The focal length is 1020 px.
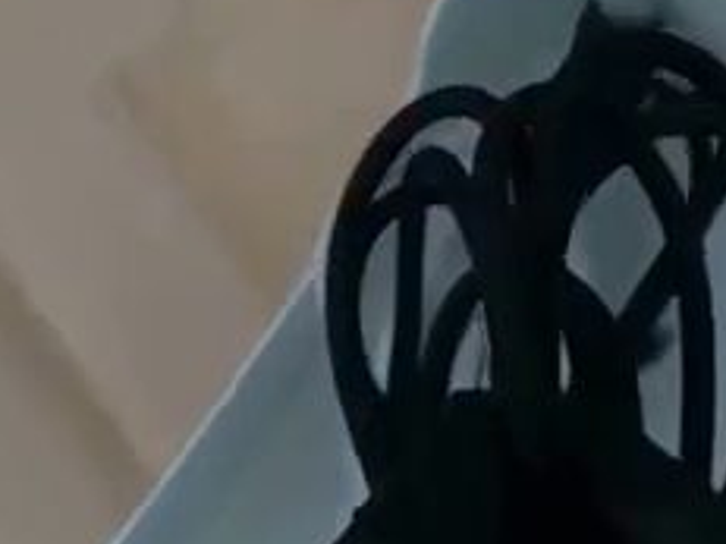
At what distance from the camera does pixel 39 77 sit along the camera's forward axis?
245mm

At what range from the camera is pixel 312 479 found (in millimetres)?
232

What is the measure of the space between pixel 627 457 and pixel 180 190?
169 mm

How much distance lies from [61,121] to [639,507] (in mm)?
199

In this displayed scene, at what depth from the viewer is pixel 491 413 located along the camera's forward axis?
98mm

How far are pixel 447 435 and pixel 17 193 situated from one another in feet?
0.60

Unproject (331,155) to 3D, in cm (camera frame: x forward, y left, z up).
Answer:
(23.0, 0.6, 2.6)

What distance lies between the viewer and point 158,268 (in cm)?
24.0

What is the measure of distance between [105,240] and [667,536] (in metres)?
0.19

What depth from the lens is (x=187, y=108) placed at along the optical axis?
237 mm

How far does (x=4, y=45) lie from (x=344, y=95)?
83 mm

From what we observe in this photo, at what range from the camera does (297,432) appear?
0.764 feet

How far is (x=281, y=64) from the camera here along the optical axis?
0.762 ft

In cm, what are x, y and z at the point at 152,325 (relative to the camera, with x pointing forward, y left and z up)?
(24.1, 4.8, -1.2)

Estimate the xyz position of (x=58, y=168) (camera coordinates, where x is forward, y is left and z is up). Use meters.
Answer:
(0.245, 0.071, 0.024)

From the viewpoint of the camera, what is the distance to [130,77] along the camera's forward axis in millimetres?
240

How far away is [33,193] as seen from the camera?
0.25 metres
